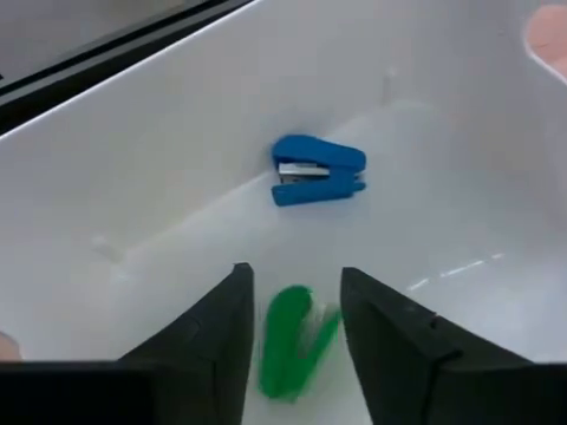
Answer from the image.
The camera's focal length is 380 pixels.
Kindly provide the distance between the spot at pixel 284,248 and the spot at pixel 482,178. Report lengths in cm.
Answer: 9.7 cm
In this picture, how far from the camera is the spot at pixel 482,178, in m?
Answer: 0.181 m
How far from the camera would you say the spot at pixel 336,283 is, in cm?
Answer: 16.7 cm
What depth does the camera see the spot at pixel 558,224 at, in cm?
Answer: 16.9 cm
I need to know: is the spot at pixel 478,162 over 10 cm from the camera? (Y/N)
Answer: Y
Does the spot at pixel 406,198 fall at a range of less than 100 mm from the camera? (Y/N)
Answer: N
